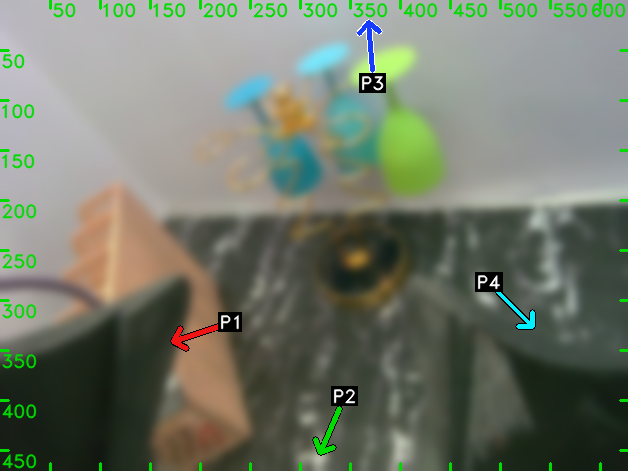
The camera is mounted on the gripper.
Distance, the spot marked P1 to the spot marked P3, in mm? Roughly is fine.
520 millimeters
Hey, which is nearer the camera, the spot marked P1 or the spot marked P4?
The spot marked P1
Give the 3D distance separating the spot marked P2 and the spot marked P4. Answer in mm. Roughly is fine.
312 millimeters
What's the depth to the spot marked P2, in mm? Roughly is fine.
482 millimeters
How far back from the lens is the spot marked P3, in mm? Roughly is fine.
518 millimeters
